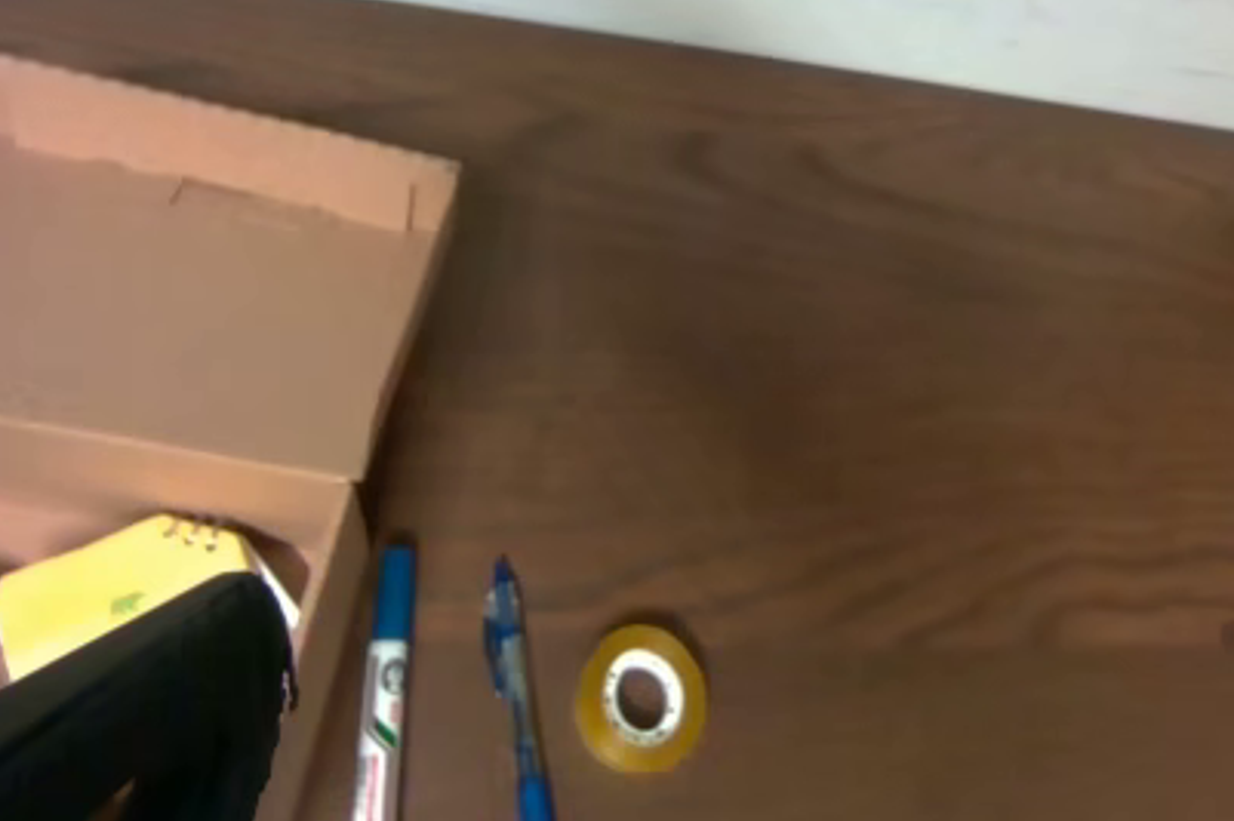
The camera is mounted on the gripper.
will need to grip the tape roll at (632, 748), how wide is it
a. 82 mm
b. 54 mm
b. 54 mm
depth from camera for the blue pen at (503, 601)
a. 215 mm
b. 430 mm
b. 430 mm
